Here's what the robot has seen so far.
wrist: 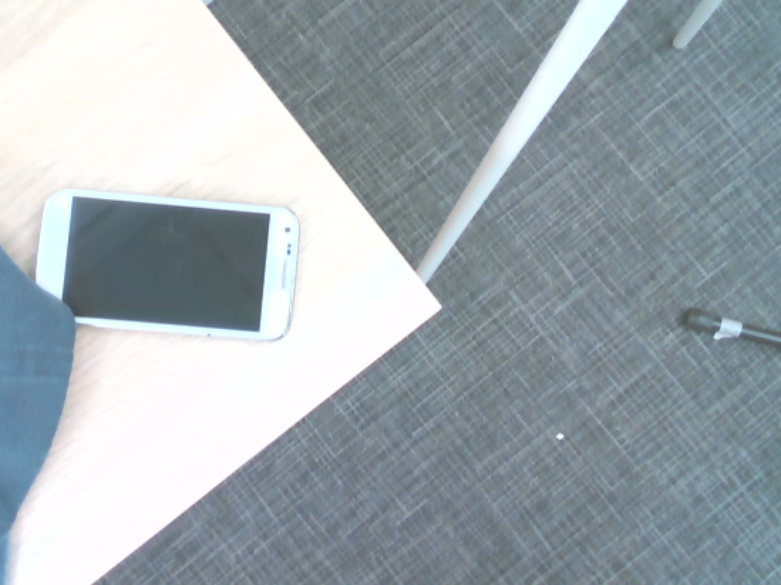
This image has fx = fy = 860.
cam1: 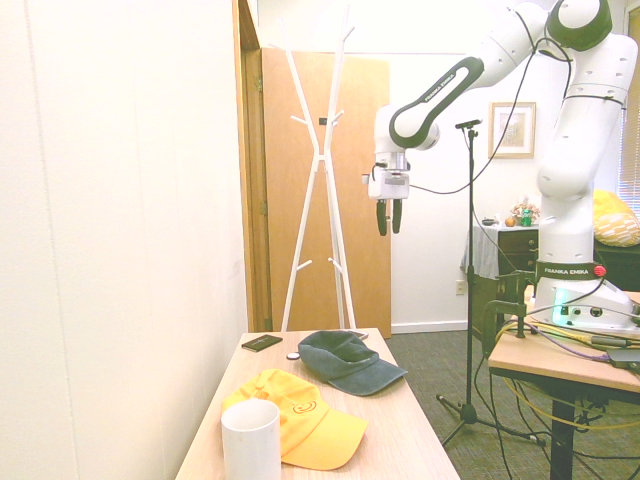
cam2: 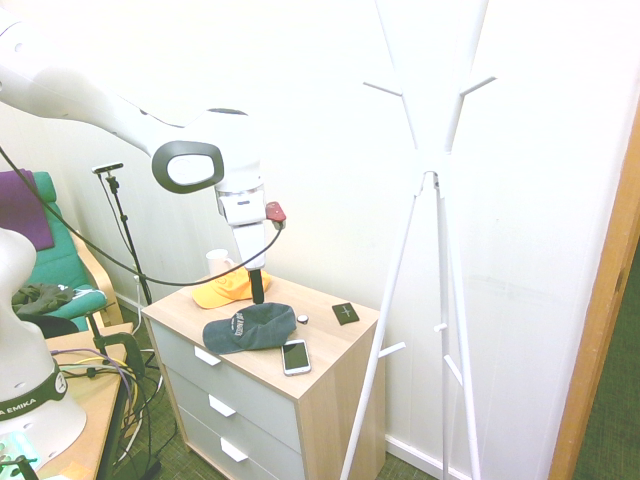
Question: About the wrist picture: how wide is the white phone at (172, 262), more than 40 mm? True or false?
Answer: True

